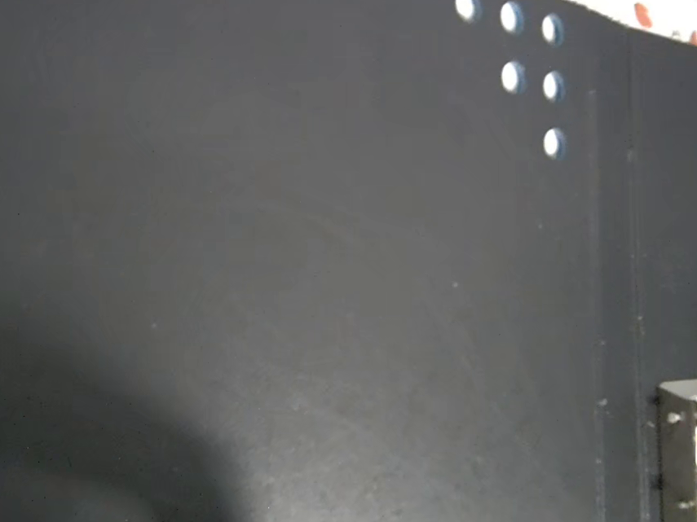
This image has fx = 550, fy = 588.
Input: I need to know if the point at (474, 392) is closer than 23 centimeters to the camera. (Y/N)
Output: Y.
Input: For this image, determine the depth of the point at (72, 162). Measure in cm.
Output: About 9.9 centimeters.
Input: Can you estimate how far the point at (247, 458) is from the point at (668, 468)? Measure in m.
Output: About 0.136 meters.
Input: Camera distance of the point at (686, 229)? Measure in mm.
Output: About 191 millimeters.
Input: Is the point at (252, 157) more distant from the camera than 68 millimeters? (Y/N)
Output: Y.
